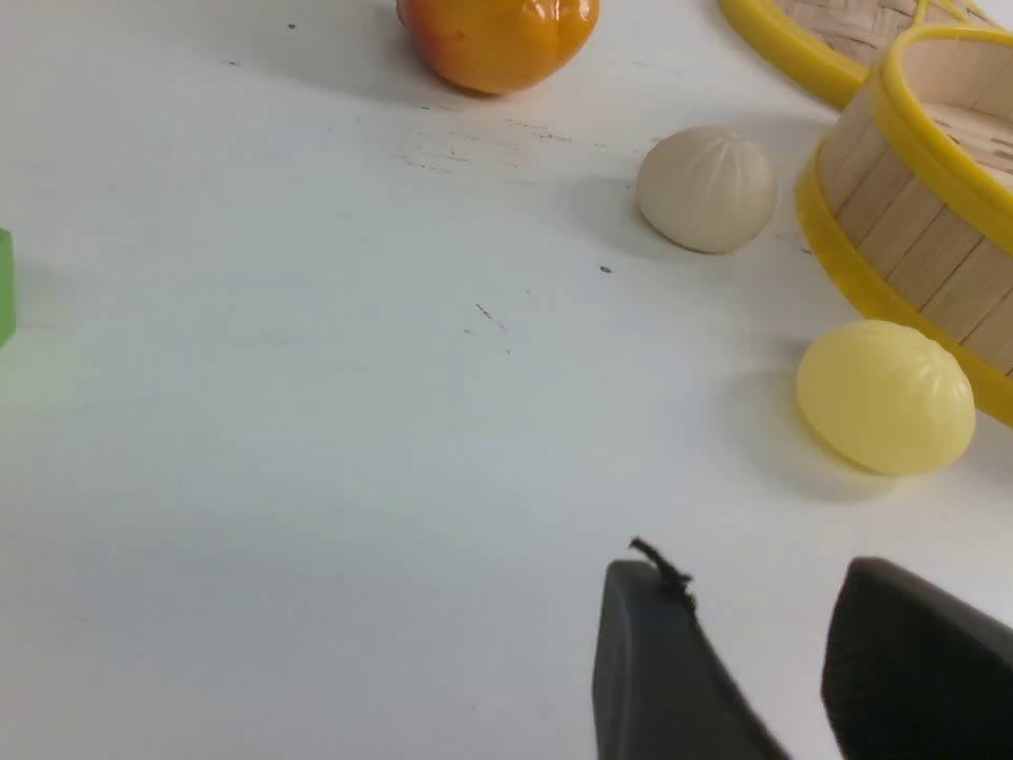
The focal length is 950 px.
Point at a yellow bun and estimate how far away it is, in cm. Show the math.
Pixel: (886, 397)
Opposite edges: (847, 461), (925, 337)
Size in the image = √((925 - 847)² + (461 - 337)²) = 146 px
Physical size ≈ 4.4 cm
Distance = focal length × physical size / size in the image = 950 × 4.4 / 146 = 28.6 cm
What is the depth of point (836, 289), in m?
0.381
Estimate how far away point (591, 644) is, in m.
0.237
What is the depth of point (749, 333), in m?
0.345
